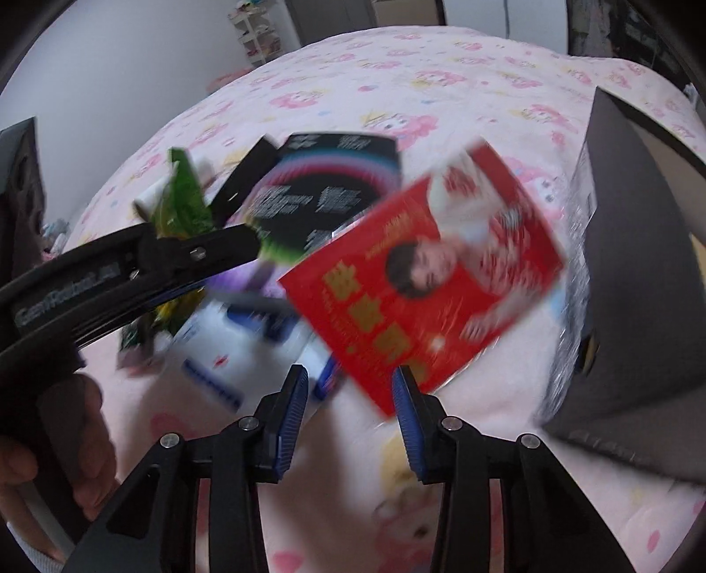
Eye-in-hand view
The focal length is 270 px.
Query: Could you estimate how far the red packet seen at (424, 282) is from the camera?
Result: approximately 0.118 m
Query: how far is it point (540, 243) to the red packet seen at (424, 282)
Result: approximately 0.077 m
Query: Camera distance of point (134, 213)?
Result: approximately 0.294 m
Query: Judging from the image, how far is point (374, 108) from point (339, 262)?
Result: approximately 0.285 m
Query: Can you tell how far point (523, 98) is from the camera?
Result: approximately 0.254 m
